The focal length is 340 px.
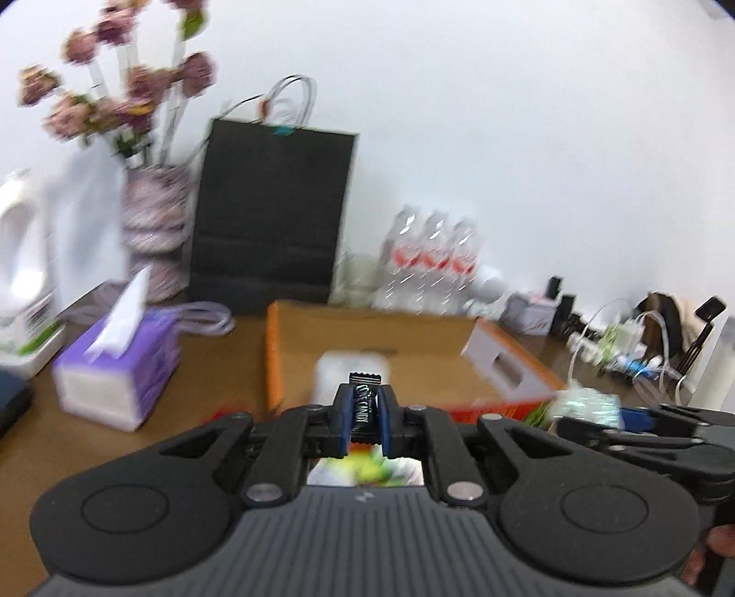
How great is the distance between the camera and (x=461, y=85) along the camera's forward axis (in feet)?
1.952

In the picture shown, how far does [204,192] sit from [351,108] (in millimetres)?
321

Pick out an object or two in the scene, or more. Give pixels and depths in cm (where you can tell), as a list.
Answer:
- purple tissue box (117, 372): 24.0 cm
- orange-edged cardboard box (414, 331): 52.7 cm
- black paper bag (271, 216): 52.6 cm
- black candy packet (364, 404)

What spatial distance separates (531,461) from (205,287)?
561mm

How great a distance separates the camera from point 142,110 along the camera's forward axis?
13.60 inches

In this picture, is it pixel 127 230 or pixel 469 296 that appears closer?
pixel 127 230

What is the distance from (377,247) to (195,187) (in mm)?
382

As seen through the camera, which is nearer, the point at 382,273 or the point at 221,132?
the point at 221,132

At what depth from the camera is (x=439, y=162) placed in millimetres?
652

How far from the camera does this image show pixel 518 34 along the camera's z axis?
0.556 m

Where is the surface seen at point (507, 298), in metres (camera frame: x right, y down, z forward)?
(0.350, -0.022, 0.802)

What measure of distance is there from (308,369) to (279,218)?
0.821 ft

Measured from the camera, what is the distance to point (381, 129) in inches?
23.99

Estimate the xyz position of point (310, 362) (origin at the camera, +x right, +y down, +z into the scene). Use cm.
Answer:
(-7.7, 7.5, 46.4)

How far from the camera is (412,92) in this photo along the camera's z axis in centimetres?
58.8

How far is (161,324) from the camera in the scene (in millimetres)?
330

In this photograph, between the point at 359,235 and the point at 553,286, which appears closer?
the point at 359,235

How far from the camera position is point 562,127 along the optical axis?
0.659m
